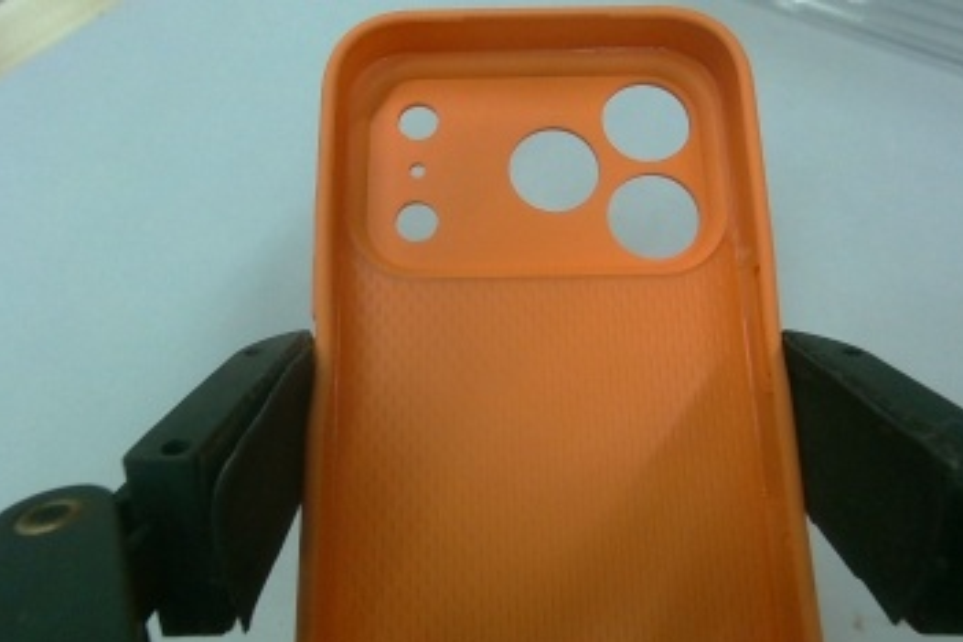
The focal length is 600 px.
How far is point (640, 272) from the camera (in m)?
0.095
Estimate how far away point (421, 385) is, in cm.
9.1
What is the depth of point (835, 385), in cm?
7.5
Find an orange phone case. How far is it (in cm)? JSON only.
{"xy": [555, 514], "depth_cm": 8.7}
